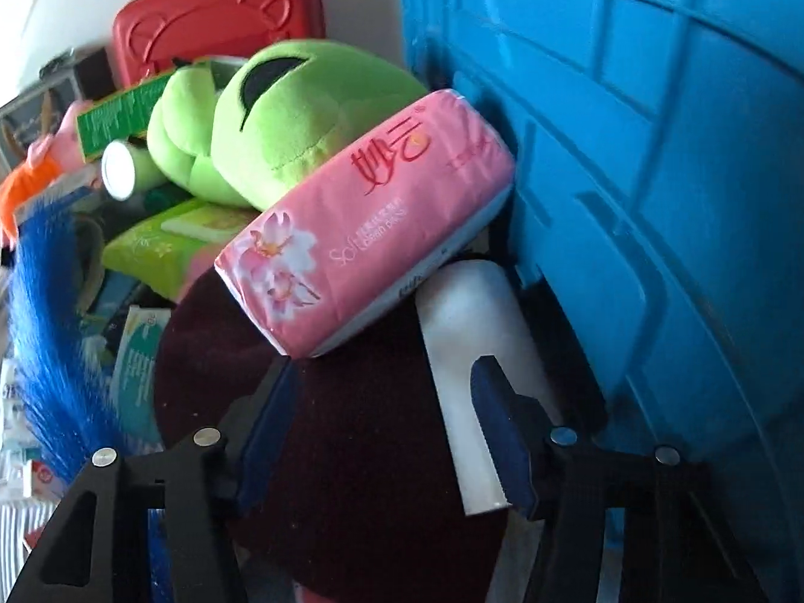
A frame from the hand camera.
Drag the red case near (x=218, y=17) horizontally toward the nearest side edge of the frame. Which of its sides is at the back, right or left?
[A] left
[B] right
B
Turning the picture a quarter turn clockwise, is the white roll then above or below the green plush?
[A] below
[B] above
A
Which horizontal direction in the image must a gripper holding the green plush go to deliver it to the white roll, right or left?
[A] left
[B] right
B
